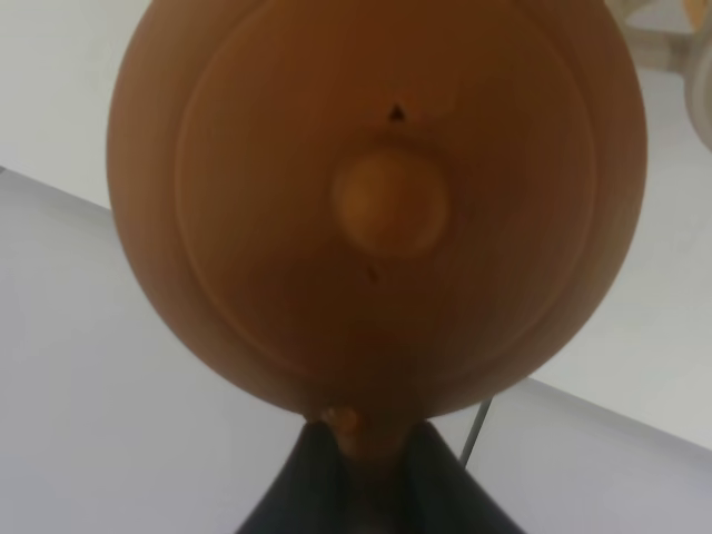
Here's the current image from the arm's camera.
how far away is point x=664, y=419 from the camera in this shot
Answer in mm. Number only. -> 313
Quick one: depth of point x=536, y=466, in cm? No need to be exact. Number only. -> 33
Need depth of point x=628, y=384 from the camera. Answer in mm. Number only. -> 305
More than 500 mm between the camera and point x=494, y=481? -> nope
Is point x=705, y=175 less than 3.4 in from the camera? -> nope
